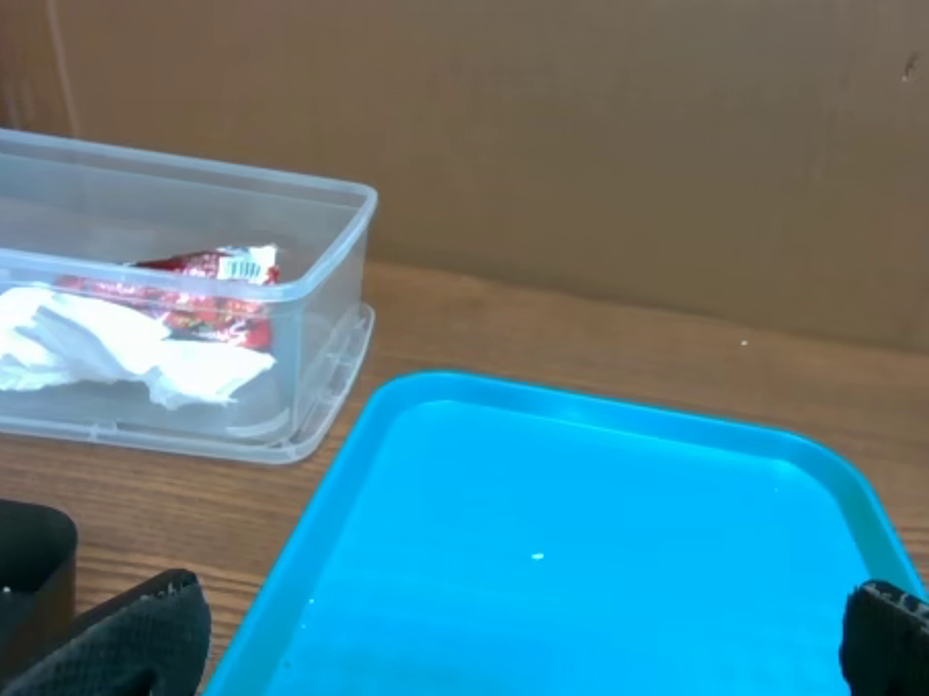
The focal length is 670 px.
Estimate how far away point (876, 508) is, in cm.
37.7
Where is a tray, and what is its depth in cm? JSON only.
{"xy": [575, 563], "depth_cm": 32.7}
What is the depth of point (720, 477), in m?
0.40
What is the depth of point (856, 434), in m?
0.48
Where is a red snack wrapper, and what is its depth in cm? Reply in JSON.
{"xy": [206, 317], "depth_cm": 32.0}
